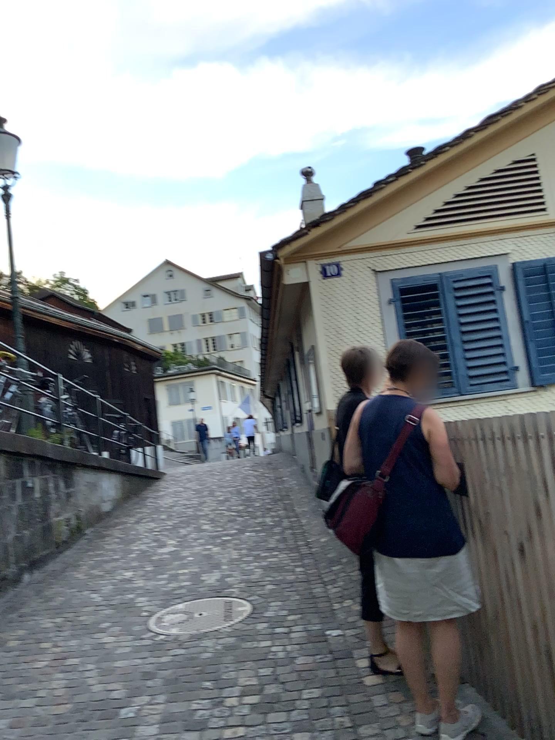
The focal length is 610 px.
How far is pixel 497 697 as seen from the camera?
2.44 meters

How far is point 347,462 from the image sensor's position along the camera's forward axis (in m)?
2.68

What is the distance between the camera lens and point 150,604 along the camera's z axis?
14.7 feet

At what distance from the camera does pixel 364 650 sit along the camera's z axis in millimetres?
3363

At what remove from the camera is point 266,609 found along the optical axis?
4.19 metres

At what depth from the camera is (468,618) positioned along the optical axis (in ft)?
8.62

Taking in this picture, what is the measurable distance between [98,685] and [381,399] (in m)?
2.18

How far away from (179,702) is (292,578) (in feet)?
6.56

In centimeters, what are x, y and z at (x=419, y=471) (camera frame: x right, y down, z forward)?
(58, 44, 250)

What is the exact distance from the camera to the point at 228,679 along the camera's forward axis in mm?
3184

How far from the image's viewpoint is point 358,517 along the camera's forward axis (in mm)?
2490

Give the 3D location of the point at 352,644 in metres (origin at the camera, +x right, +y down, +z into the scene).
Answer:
(0.43, 1.61, 3.49)

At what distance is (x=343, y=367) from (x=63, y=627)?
2.70 meters

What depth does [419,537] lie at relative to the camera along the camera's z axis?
2467mm

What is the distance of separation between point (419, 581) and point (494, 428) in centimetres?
72

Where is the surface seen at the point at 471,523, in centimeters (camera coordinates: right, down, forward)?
(78, 64, 245)
